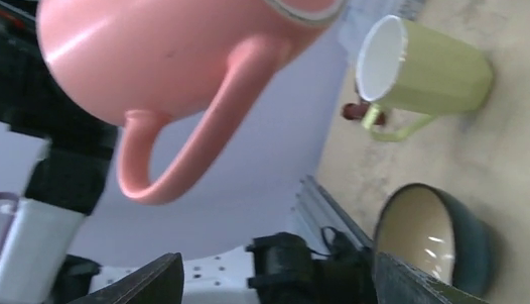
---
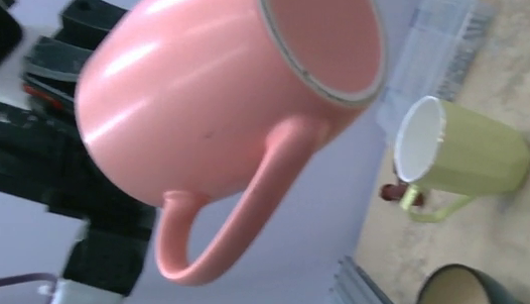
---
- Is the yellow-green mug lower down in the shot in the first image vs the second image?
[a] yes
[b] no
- [b]
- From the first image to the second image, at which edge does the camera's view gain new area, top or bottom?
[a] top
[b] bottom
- [a]
